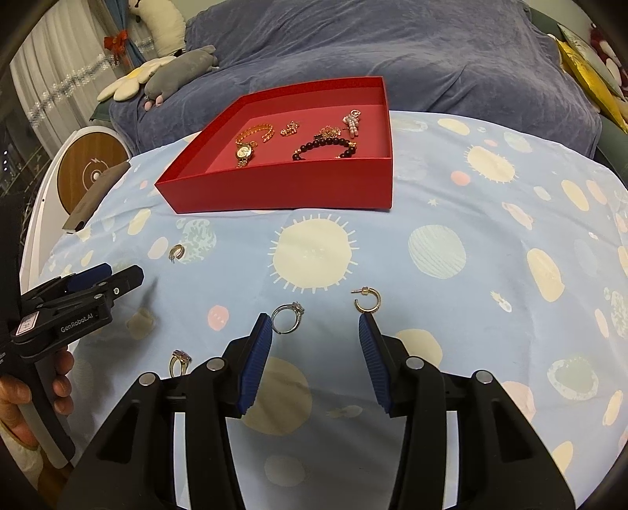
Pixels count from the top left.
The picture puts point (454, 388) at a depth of 6.5 cm.
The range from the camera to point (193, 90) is 74.6 cm.
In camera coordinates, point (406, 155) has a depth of 23.0 cm.
